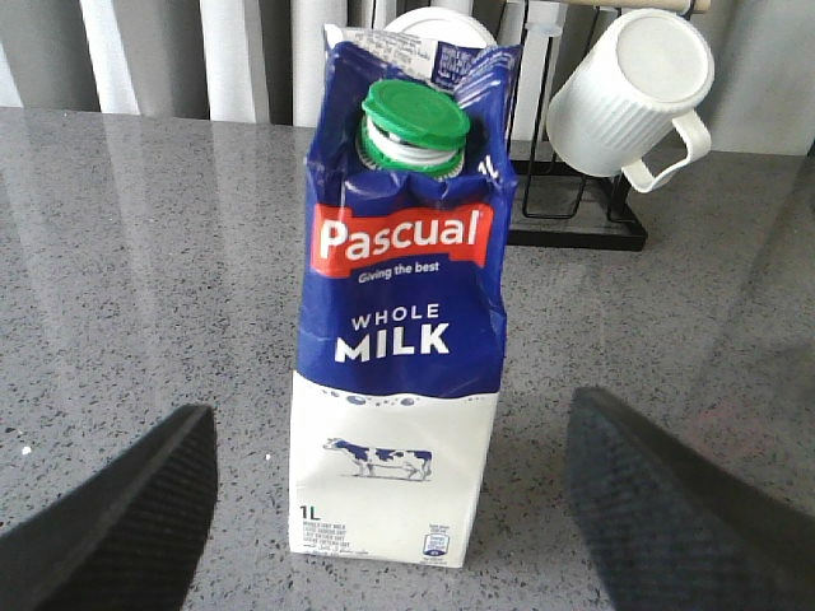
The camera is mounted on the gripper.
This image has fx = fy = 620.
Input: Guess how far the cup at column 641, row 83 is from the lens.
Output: The depth is 0.394 m.
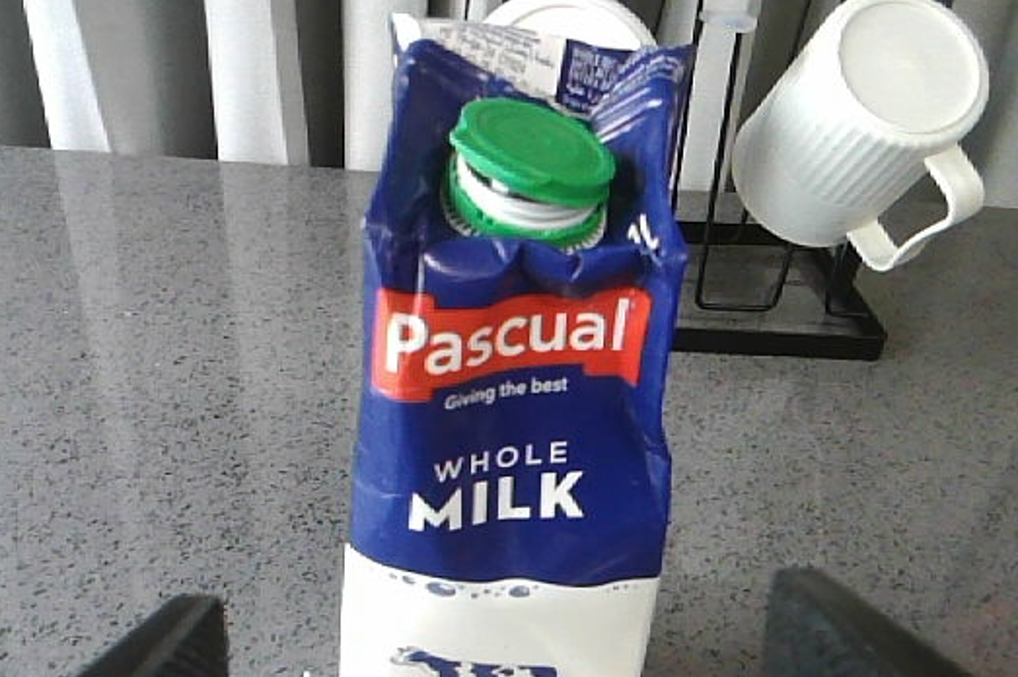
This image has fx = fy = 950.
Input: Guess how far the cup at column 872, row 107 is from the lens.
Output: The depth is 0.392 m.
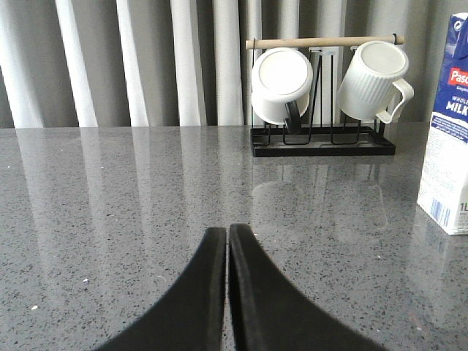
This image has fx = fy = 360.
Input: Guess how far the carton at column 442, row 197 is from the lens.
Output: The depth is 0.362 m.
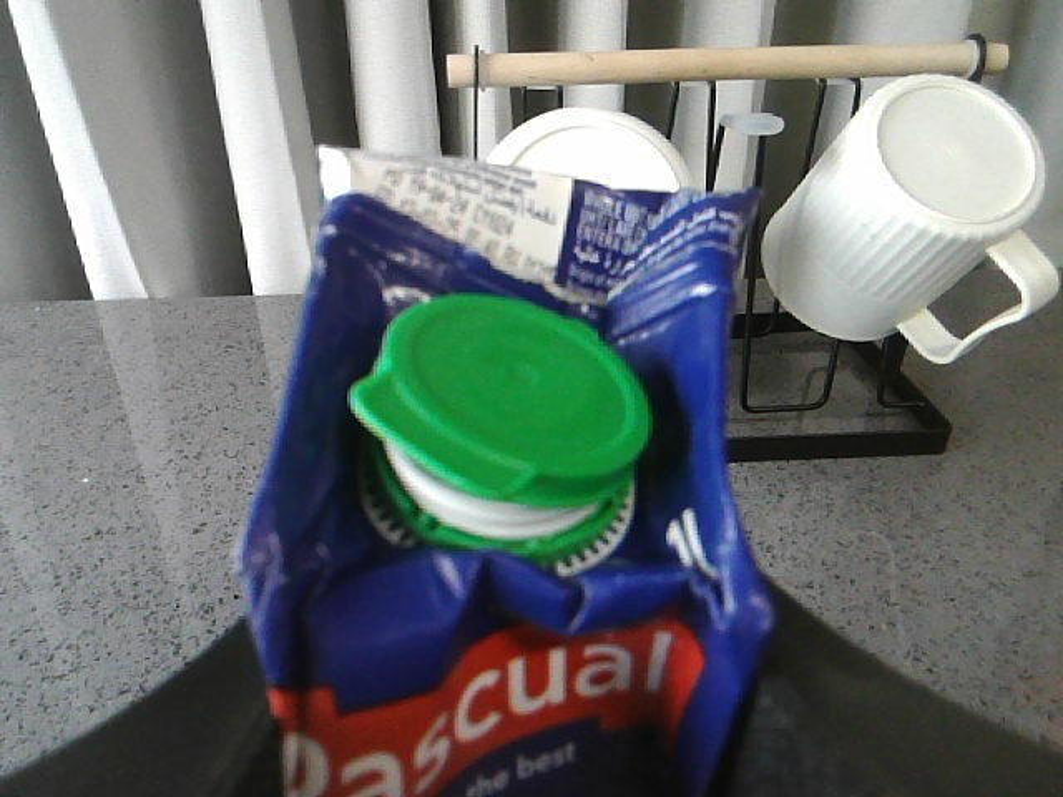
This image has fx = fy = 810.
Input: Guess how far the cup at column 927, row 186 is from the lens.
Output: The depth is 0.309 m.
